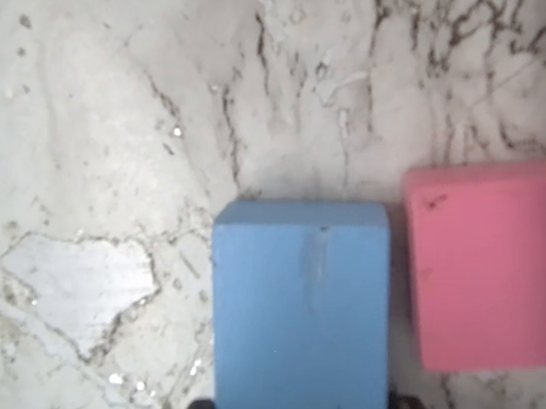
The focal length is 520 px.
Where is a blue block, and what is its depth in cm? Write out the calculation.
Pixel: (299, 254)
Edges: (216, 395), (388, 397)
Size in pixels = √((388 − 216)² + (397 − 395)²) = 172 px
Real size ≈ 2.8 cm
Depth = focal length × real size ÷ size in pixels = 520 × 2.8 ÷ 172 = 8.5 cm
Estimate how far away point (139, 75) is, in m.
0.098
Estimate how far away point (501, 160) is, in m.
0.093
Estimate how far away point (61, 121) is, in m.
0.100
